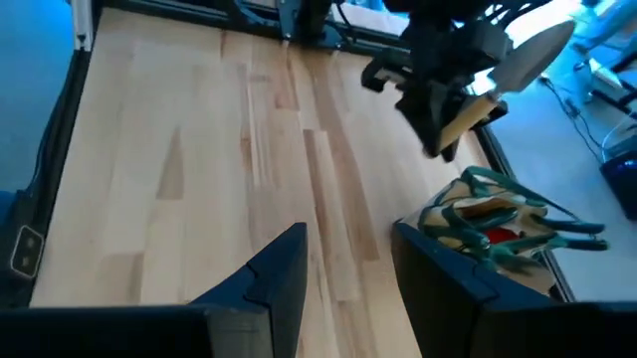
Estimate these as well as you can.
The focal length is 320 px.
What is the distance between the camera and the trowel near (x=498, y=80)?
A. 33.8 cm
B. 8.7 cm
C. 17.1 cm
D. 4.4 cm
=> A. 33.8 cm
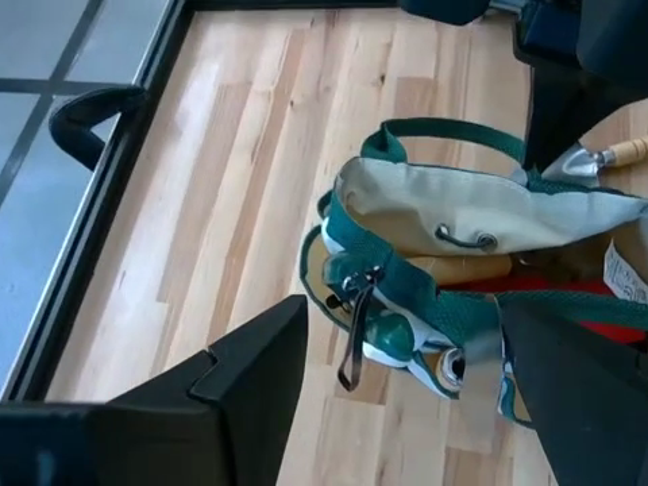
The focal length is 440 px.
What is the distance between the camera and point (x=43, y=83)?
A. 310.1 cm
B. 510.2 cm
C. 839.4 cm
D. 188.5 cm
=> D. 188.5 cm
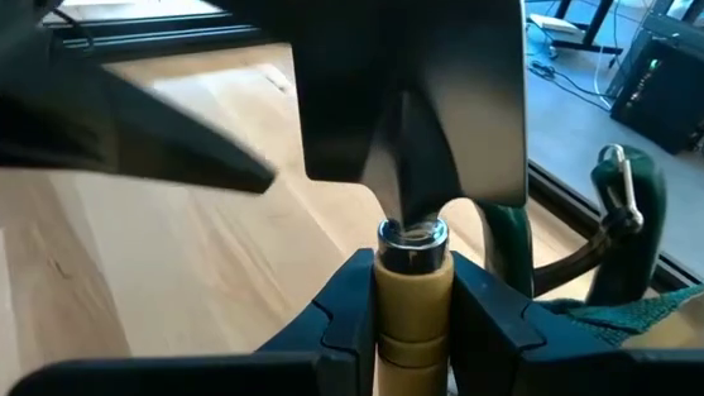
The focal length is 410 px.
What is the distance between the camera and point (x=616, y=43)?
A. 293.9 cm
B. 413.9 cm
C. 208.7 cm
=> A. 293.9 cm
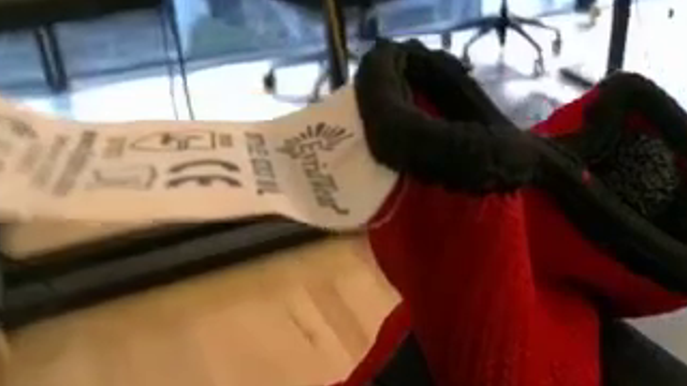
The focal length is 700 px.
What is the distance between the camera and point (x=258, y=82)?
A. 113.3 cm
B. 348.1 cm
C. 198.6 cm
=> B. 348.1 cm
